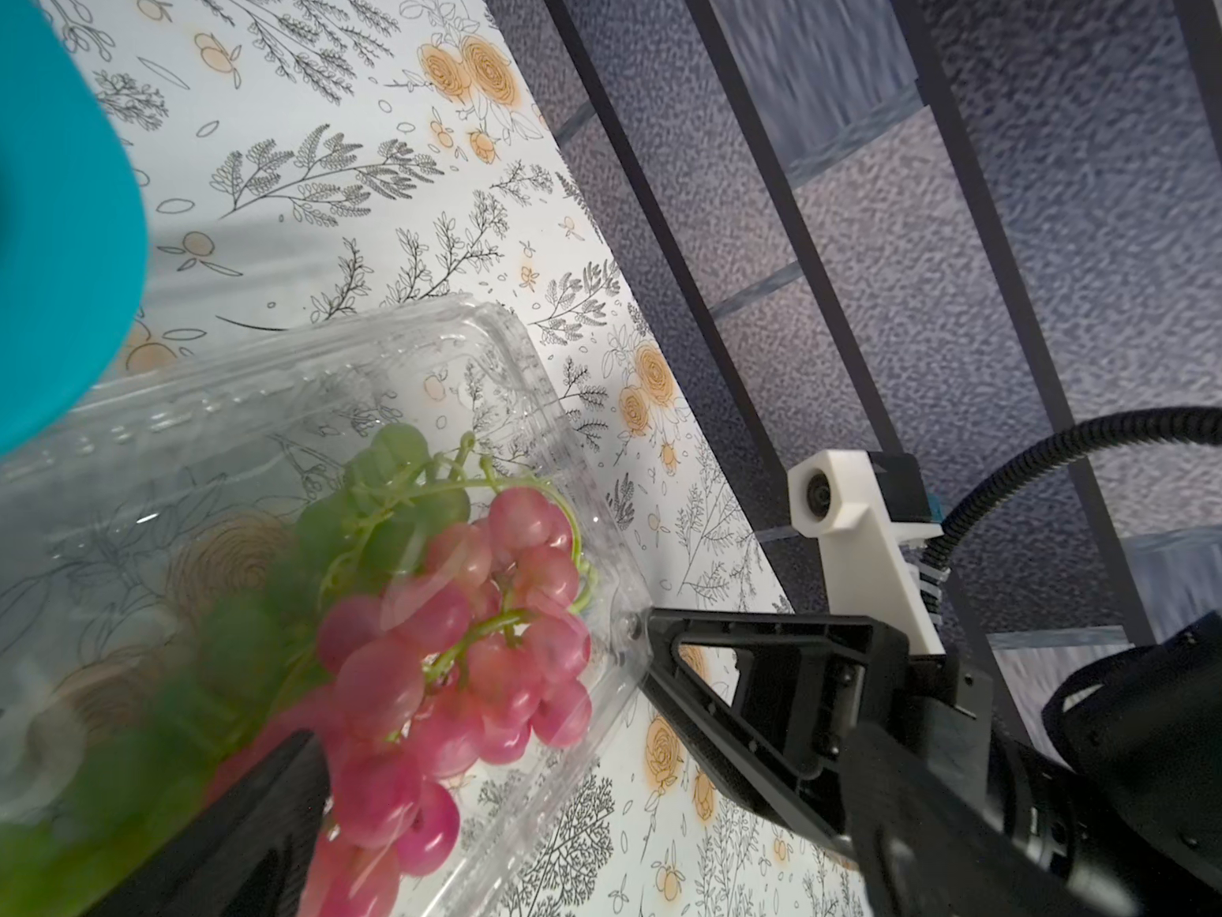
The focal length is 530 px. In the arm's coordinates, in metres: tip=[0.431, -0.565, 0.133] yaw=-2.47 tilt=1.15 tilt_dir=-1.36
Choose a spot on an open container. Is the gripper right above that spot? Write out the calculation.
Open container: at (537, 371)
Going straight down, the gripper lands at: (334, 751)
Gap right in the image ≈ 0.067 m
Gap up in the image ≈ 0.160 m
Image right, in the arm's axes = (cos(yaw), sin(yaw)) = (cos(-2.47), sin(-2.47)) = (-0.783, -0.622)
Image up, in the arm's axes = (-sin(yaw), cos(yaw)) = (0.622, -0.783)
Move = gap right × image right + gap up × image up = 0.067 × (-0.783, -0.622) + 0.160 × (0.622, -0.783) = (0.047, -0.167) m
Goal = tip + move = (0.431, -0.565) + (0.047, -0.167) = (0.478, -0.732) m
Distance to move = √(0.047² + (-0.167)²) = 0.173 m
Lined up (within 0.02 m)? 0.173 ≥ 0.02, so no
